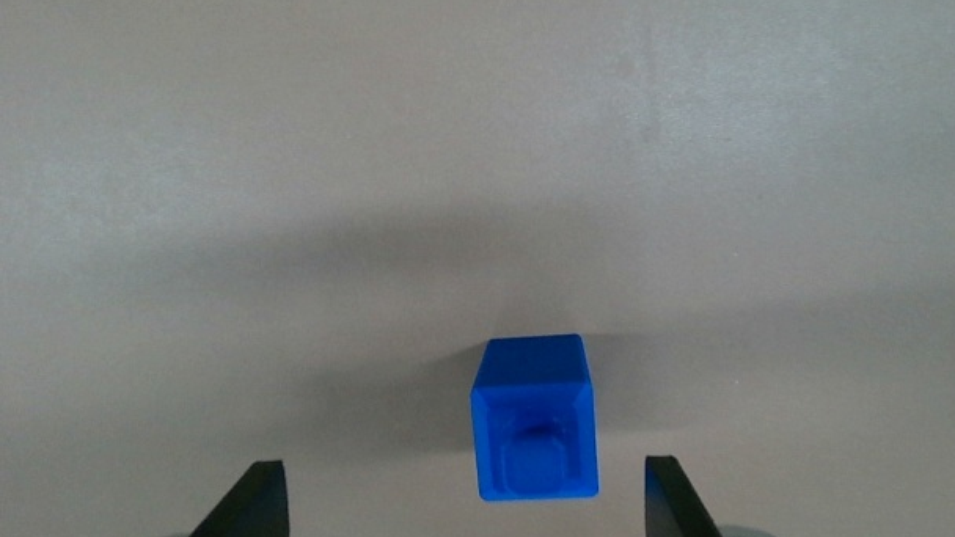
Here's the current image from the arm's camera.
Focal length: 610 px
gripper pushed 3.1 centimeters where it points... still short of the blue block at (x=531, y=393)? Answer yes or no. Yes
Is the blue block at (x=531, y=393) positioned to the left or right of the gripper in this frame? Right
